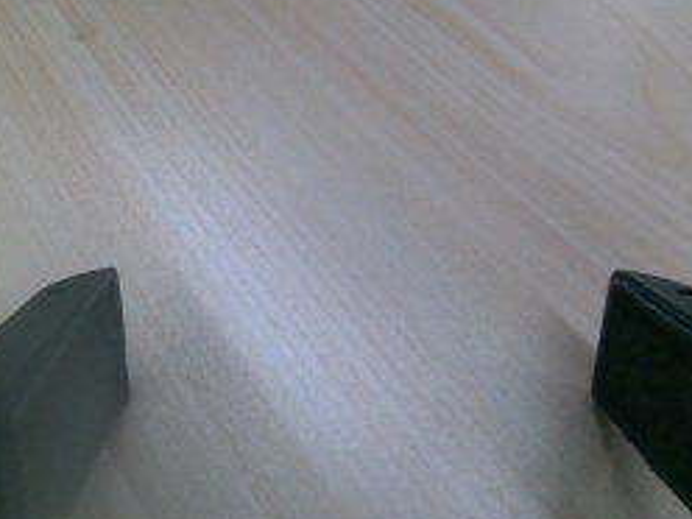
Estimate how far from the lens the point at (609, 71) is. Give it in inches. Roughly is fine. approximately 6 in
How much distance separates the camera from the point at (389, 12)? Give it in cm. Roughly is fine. approximately 15 cm
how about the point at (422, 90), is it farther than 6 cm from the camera yep
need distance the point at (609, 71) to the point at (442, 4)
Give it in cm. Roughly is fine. approximately 4 cm
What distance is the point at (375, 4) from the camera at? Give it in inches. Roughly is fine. approximately 6 in
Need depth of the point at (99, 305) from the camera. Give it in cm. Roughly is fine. approximately 8 cm
